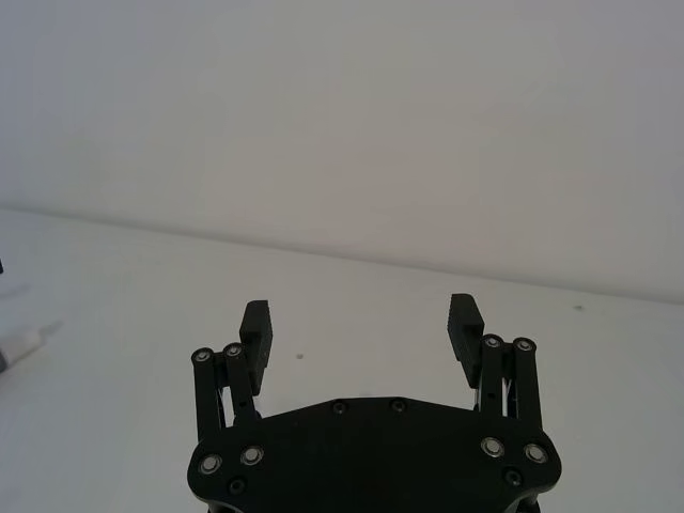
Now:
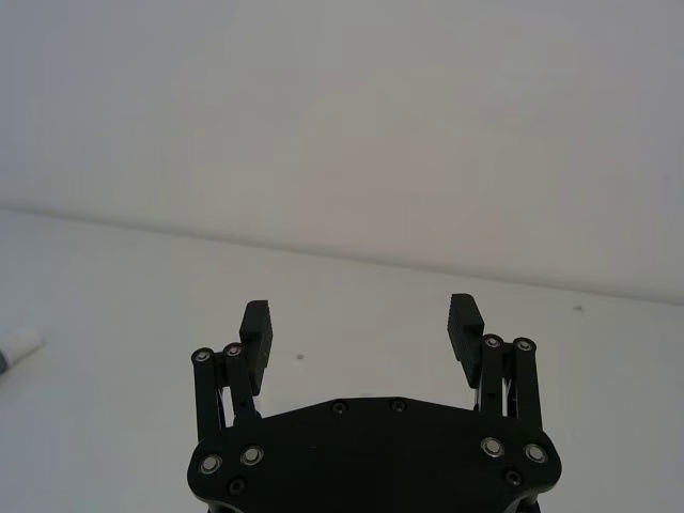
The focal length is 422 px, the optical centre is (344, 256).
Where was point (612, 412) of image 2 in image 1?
[612, 411]
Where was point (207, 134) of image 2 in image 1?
[207, 132]
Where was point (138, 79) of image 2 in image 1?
[138, 78]
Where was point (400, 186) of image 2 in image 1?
[400, 185]
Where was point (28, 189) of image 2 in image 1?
[28, 188]
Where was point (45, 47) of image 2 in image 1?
[45, 46]
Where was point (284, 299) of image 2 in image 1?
[284, 298]
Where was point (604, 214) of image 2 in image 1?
[604, 213]
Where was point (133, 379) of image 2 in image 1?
[132, 378]
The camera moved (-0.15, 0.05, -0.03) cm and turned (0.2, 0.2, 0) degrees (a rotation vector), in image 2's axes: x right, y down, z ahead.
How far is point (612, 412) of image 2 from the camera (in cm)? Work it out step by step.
In image 1: (612, 411)
Lens distortion: small
With the camera's turn undone = (612, 411) rotated by (-0.2, -0.2, 0) degrees = (610, 412)
Shift in x = 610 - 612 = -2 px, too small to triangulate
Depth ≈ 31.8 cm
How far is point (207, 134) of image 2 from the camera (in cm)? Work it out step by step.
In image 1: (207, 132)
Lens distortion: small
With the camera's turn undone = (207, 132) rotated by (-0.2, -0.2, 0) degrees = (206, 133)
Shift in x = 206 - 207 = -1 px, too small to triangulate
Depth ≈ 47.5 cm
